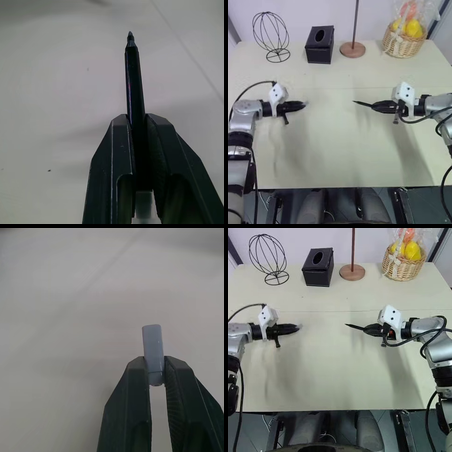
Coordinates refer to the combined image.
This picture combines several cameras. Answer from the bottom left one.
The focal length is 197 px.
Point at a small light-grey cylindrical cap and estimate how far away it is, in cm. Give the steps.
Position in the image: (152, 347)
Endpoints: (151, 324), (157, 385)
Span in the image = √((157 - 151)² + (385 - 324)²) = 61 px
Real span ≈ 3.0 cm
Distance from the camera = focal length · real span / span in the image = 197 · 3.0 / 61 = 9.7 cm
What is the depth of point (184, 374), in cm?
7.4
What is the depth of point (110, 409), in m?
0.064
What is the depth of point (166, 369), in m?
0.090
